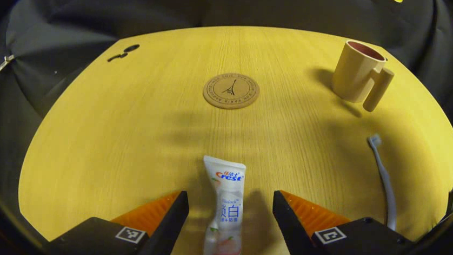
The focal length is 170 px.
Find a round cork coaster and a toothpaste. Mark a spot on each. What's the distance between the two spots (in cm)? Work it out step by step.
Round cork coaster: at (231, 89), depth: about 27.8 cm
Toothpaste: at (226, 171), depth: about 15.2 cm
Offset in the image plane: about 11.0 cm
Depth offset = 27.8 - 15.2 = 12.6 cm
Distance = sqrt(offset in the image plane^2 + depth offset^2) = sqrt(11.0^2 + 12.6^2) = 16.7 cm
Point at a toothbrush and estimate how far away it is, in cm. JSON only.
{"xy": [373, 140], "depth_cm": 20.2}
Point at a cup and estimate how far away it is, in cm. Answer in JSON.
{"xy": [360, 79], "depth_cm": 22.3}
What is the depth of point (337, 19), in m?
0.411
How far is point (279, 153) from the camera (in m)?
0.201
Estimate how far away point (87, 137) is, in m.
0.208
